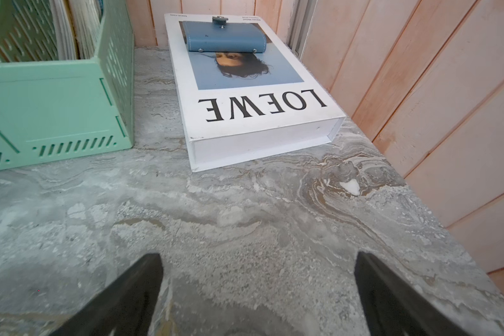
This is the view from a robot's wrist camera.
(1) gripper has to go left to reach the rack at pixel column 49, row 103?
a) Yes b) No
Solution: a) Yes
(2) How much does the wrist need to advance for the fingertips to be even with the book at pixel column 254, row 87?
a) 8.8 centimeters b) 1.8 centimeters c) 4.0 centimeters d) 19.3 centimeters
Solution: d) 19.3 centimeters
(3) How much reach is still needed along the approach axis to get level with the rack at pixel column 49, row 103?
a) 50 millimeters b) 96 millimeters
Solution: b) 96 millimeters
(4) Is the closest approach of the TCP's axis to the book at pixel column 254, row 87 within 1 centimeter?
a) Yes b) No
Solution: b) No
